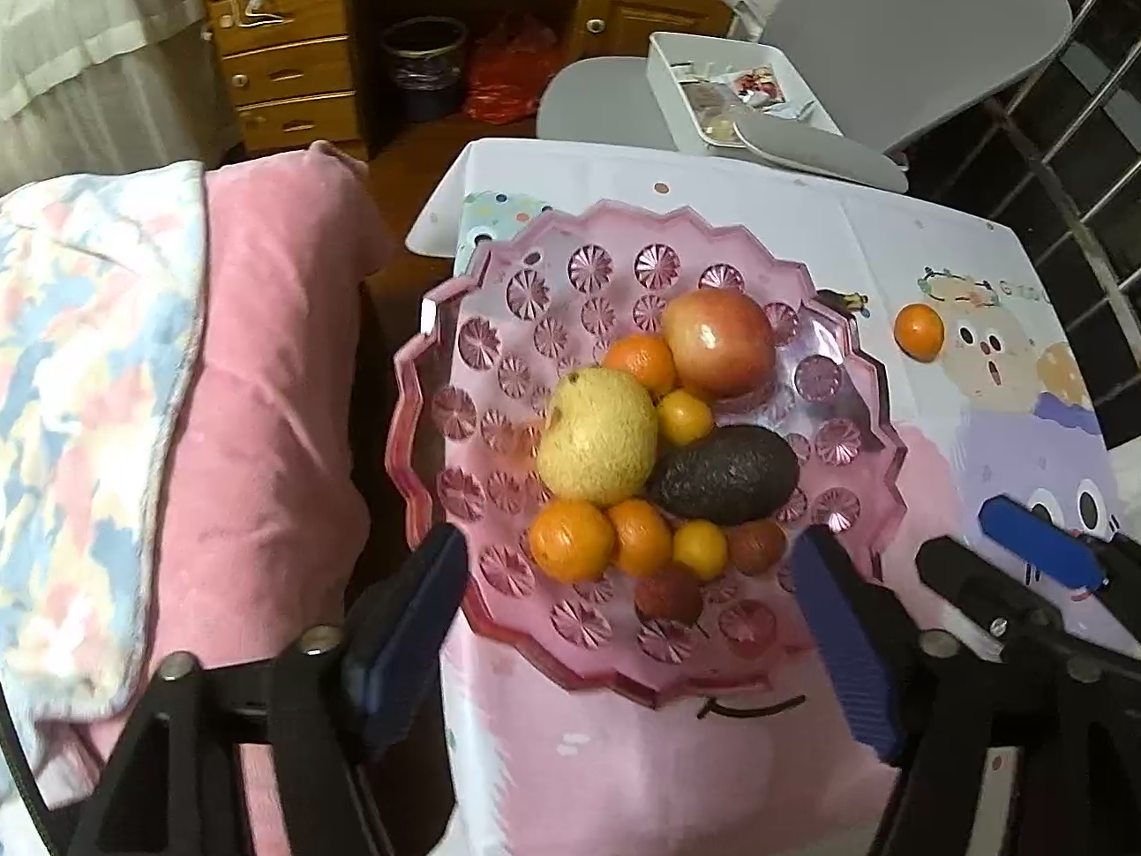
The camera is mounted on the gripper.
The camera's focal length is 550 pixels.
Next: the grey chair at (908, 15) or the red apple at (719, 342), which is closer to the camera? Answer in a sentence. Weighing the grey chair at (908, 15) against the red apple at (719, 342) for camera distance, the nearer is the red apple.
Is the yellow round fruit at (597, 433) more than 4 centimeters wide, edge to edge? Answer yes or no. Yes
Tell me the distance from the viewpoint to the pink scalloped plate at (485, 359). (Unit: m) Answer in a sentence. In this image, the depth of the pink scalloped plate at (485, 359) is roughly 0.295 meters.
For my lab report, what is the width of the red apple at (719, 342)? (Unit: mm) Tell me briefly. The red apple at (719, 342) has a width of 60 millimeters.
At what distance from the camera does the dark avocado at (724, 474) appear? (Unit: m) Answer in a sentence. The dark avocado at (724, 474) has a depth from the camera of 0.275 meters.
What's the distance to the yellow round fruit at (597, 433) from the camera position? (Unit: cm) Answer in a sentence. From the lens, the yellow round fruit at (597, 433) is about 25.7 centimeters away.
